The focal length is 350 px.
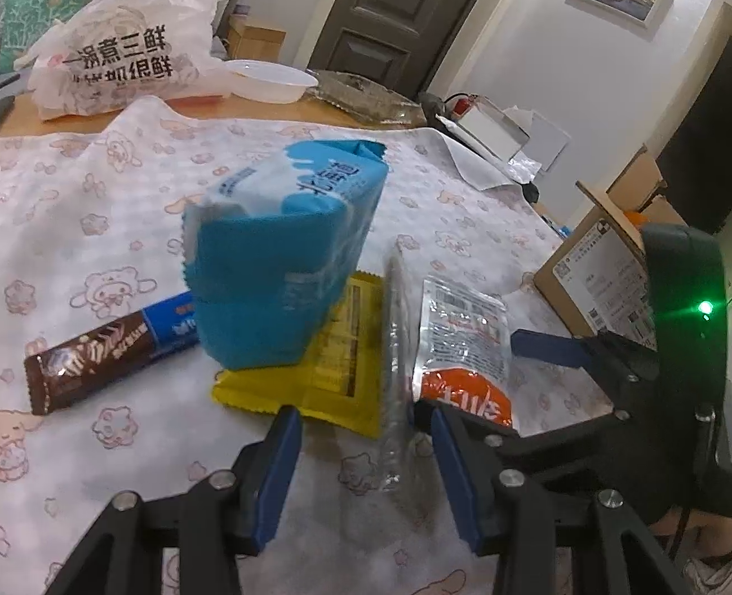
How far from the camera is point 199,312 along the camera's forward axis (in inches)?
4.19

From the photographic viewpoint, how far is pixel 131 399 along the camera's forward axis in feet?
0.369

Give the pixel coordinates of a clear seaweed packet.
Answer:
(396, 370)

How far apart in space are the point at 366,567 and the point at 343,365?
87mm

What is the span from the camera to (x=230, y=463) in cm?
11.4

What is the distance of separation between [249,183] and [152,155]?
210 millimetres

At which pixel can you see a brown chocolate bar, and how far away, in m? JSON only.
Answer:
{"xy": [103, 354], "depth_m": 0.107}

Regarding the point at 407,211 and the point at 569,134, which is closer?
the point at 407,211

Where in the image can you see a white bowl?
[272, 80]

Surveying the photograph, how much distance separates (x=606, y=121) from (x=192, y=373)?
1931mm

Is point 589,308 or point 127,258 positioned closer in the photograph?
point 127,258

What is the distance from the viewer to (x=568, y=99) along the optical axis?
1.397 m

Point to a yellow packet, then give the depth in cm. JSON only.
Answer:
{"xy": [329, 370], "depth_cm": 14.4}

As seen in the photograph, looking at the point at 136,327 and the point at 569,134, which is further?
the point at 569,134

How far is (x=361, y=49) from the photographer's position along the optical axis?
1686 mm

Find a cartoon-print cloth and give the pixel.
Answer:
(59,212)

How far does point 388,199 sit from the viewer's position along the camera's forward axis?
12.30 inches

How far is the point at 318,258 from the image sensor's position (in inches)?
3.97

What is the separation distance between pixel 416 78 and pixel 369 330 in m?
2.376

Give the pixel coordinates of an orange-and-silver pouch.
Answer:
(463, 348)

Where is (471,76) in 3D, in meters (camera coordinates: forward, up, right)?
(1.856, 1.464, 0.680)

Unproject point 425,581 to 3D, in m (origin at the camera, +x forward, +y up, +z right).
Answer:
(0.104, -0.115, 0.025)

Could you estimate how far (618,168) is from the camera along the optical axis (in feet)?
4.119
